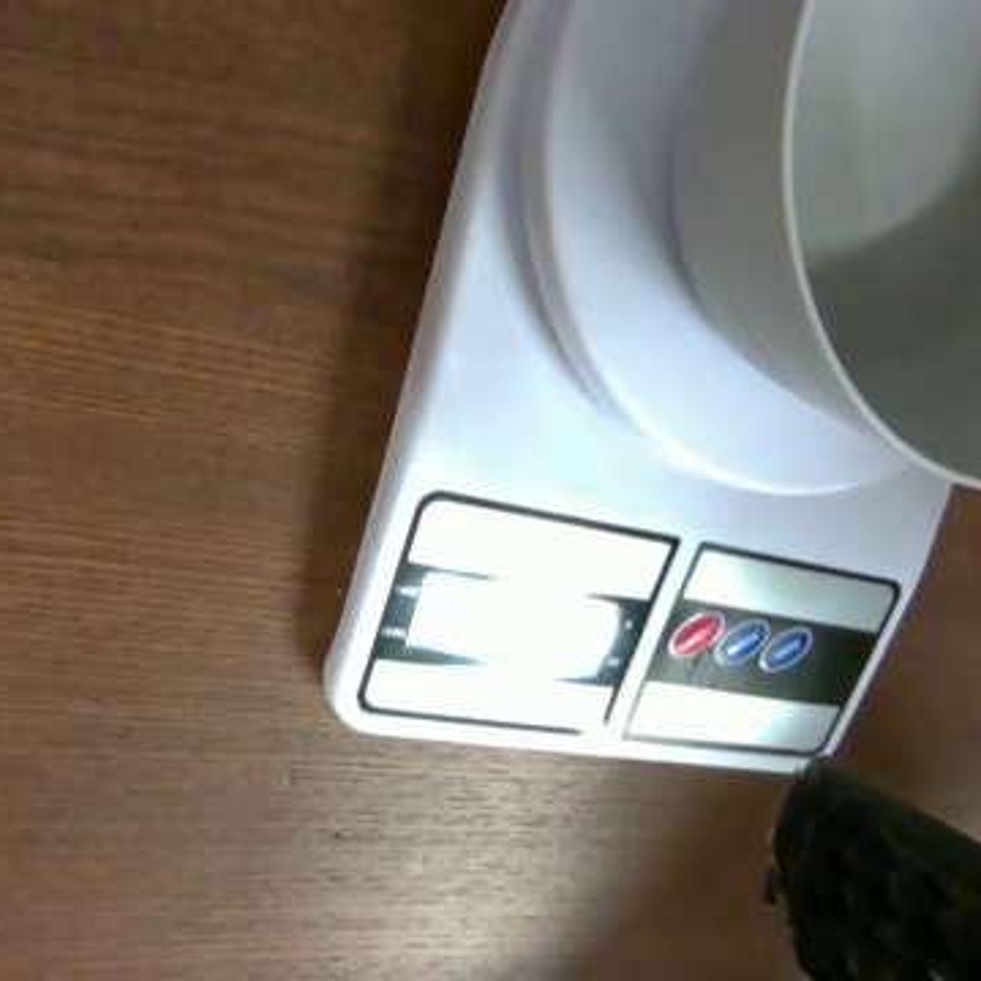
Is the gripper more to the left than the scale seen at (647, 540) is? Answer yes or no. yes
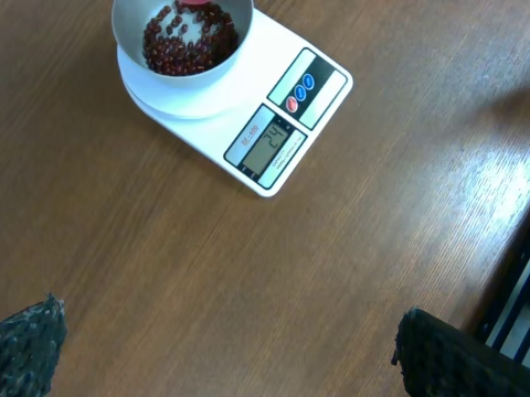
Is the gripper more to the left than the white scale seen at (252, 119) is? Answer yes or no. yes
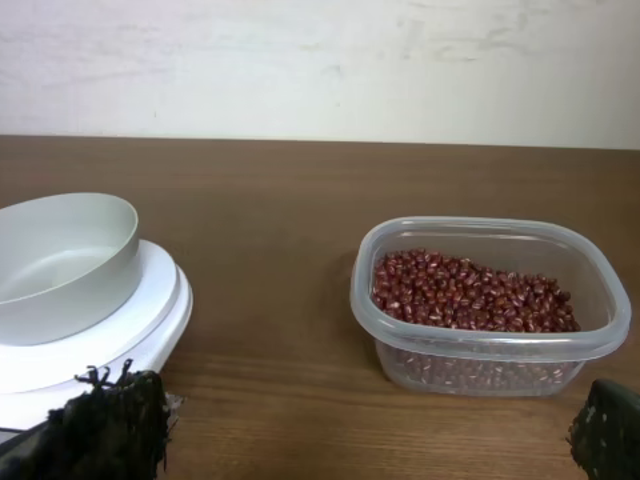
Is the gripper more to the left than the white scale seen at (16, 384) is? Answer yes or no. no
